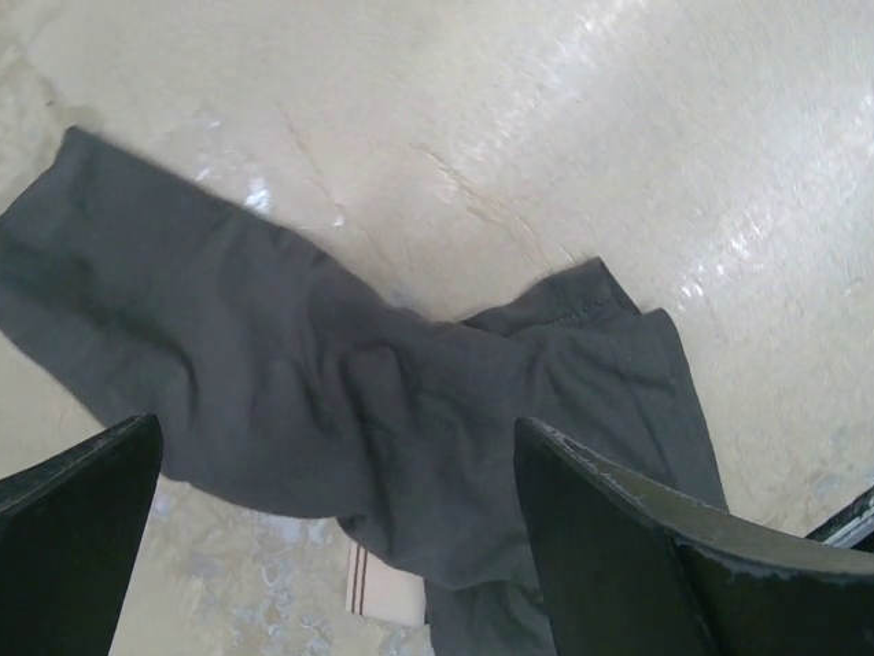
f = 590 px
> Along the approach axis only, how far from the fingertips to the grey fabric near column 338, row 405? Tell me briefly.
4.5 cm or so.
